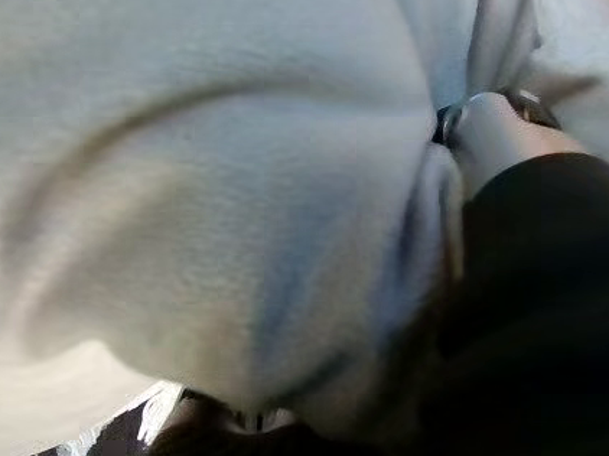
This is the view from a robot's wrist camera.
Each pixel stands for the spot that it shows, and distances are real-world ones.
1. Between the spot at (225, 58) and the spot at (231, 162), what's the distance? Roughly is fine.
roughly 14 millimetres
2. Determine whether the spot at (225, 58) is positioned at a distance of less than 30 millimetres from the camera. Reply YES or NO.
NO.
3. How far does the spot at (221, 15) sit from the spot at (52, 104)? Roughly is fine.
Straight line: 25 millimetres.
